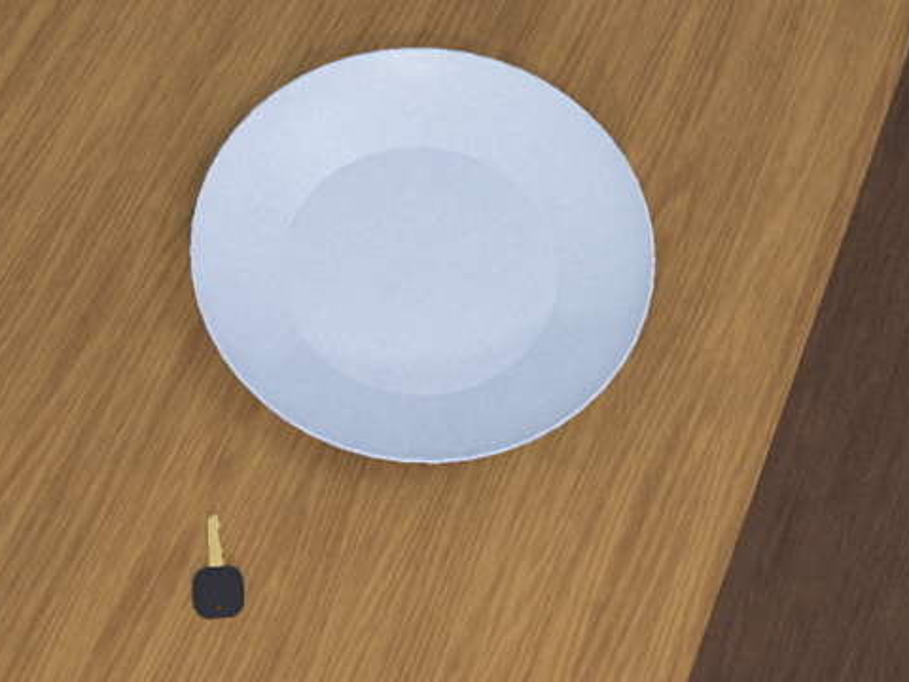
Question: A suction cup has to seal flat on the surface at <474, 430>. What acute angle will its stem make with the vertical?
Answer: 31 deg.

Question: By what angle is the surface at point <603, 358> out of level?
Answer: 38 deg.

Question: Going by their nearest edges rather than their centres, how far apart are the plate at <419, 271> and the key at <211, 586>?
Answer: 6.5 cm.

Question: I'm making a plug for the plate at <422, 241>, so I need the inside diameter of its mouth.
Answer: 25.6 cm.

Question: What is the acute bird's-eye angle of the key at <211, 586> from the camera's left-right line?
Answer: 84 deg.

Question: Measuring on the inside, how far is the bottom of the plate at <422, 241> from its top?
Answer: 3.1 cm.

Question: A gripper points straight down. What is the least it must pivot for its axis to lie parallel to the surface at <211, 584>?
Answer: 90 deg.

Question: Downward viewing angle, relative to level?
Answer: 67 deg.

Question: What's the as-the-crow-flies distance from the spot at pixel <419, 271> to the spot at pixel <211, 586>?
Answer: 21.6 cm.

